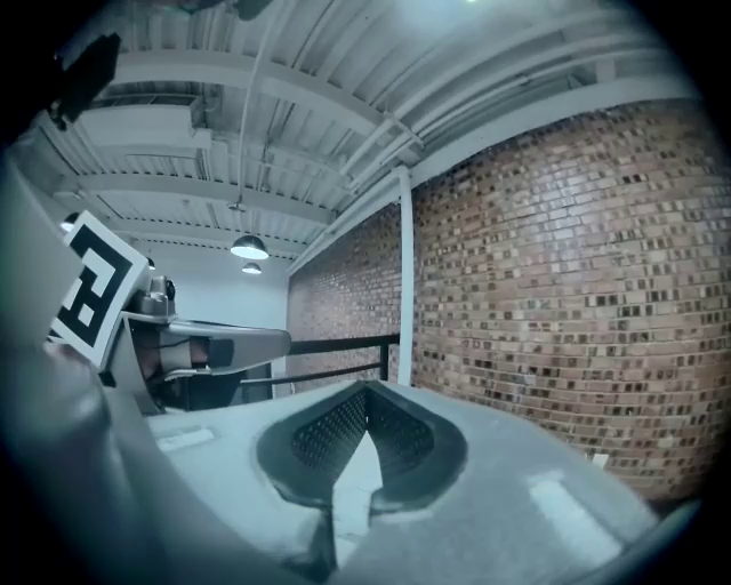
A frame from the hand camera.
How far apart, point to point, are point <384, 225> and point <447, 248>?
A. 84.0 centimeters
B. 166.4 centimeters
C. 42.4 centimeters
A
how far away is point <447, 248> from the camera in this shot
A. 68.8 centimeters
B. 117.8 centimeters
B
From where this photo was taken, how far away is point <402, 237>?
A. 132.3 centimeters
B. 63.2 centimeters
A
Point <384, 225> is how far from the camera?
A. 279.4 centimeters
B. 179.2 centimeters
B
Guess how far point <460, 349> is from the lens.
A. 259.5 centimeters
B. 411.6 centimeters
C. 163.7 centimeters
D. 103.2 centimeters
D
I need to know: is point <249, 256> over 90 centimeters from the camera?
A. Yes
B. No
A
